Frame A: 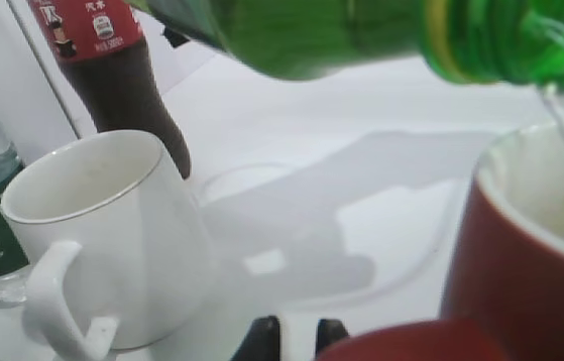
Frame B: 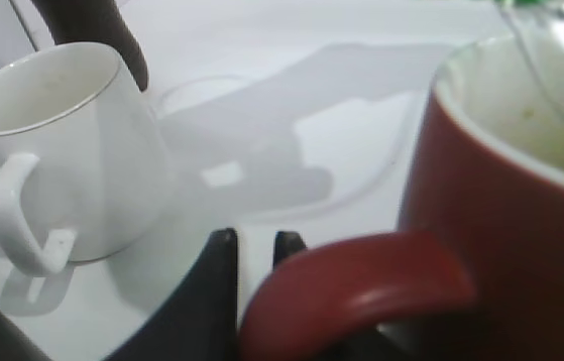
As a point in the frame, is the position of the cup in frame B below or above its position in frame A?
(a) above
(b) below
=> (a)
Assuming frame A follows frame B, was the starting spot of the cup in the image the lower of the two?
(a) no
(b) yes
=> (a)
